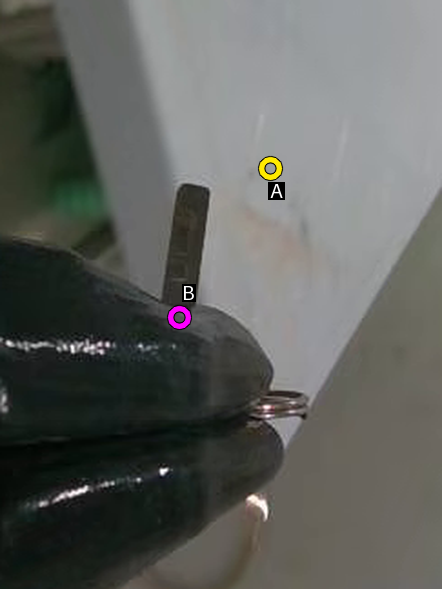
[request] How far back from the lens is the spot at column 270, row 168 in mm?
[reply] around 400 millimeters
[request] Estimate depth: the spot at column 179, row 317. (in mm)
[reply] around 75 millimeters
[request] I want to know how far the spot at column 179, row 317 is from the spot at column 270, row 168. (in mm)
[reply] around 334 millimeters
